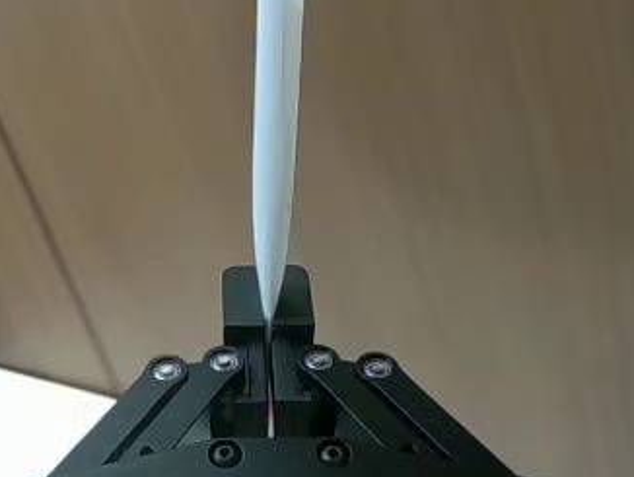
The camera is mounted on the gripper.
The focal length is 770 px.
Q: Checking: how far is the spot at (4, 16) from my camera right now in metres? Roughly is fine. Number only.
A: 0.45
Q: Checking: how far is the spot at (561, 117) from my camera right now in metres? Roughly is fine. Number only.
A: 0.31
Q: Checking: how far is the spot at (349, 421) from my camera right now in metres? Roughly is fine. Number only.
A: 0.15
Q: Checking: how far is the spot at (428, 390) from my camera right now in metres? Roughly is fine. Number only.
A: 0.42
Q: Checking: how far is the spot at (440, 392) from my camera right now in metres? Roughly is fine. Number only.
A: 0.42
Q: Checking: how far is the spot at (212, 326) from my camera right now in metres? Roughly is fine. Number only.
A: 0.49
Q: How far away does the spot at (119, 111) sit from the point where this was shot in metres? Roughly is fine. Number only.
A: 0.44
